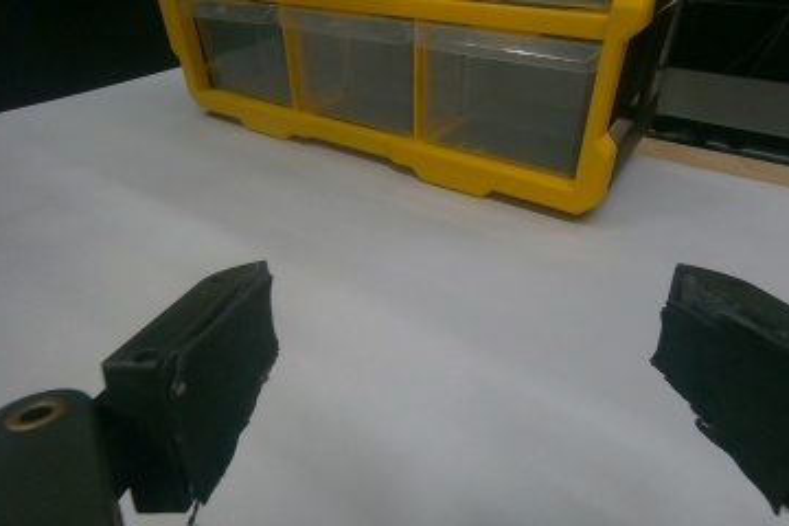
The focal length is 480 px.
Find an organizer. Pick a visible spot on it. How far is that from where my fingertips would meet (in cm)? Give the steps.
Where the fingertips would meet: at (455, 290), depth ≈ 11.2 cm
Organizer: at (492, 93), depth ≈ 29.8 cm
Forward = object depth − fingertip depth = 29.8 − 11.2 = 18.6 cm
Right of the fingertips ≈ 3.8 cm
Down from the fingertips ≈ -11.2 cm
Straight-line distance = √(forward² + right² + down²) = √(18.6² + 3.8² + (-11.2)²) = 22.0 cm
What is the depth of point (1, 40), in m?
0.471
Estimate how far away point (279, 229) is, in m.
0.300
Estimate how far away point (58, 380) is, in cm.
20.3
